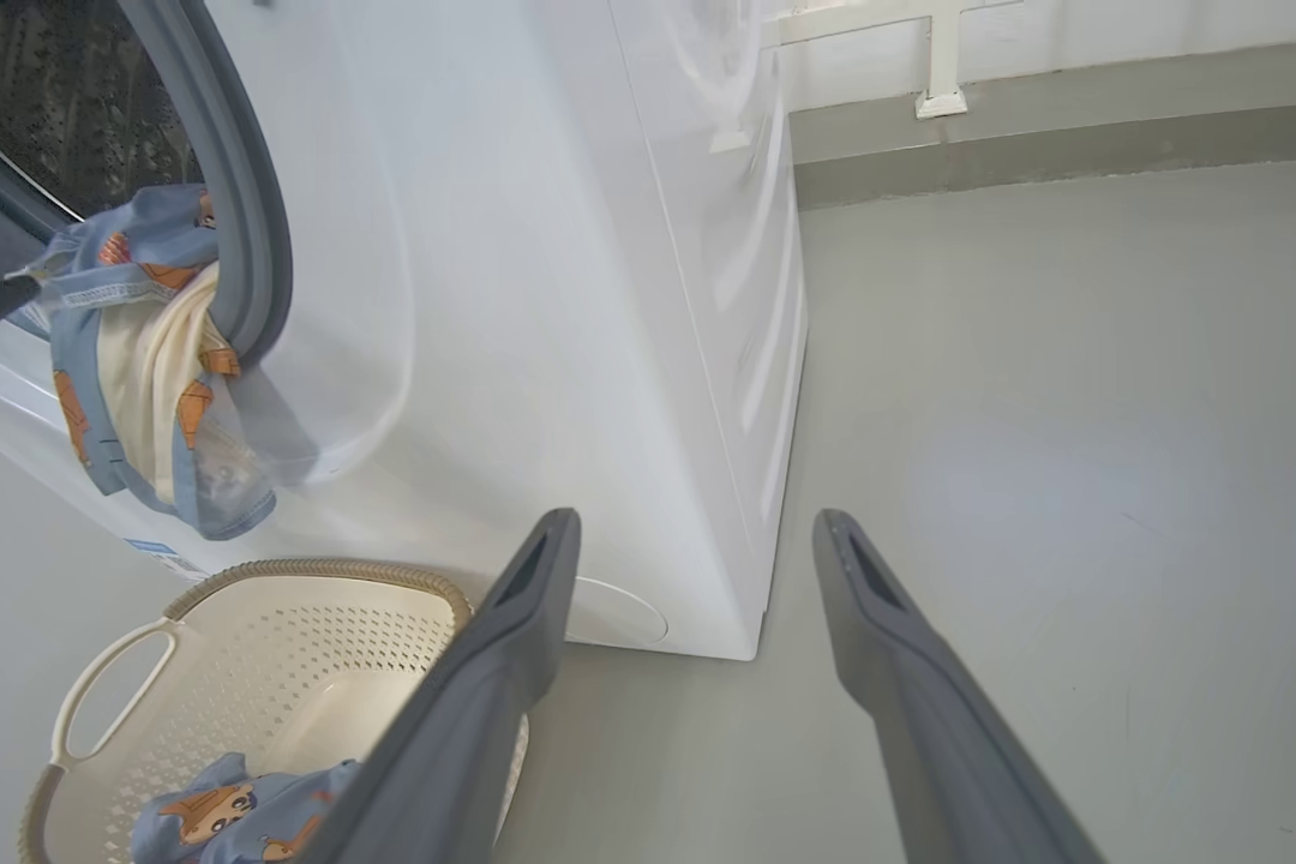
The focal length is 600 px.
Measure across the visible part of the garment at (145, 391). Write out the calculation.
Actual size: about 16.7 cm
Opposite edges: (106, 211), (172, 514)
Apparent size = sqrt((172 - 106)^2 + (514 - 211)^2) = 310 px
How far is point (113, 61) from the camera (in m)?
0.44
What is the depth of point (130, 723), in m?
0.39
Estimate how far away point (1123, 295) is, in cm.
62.0
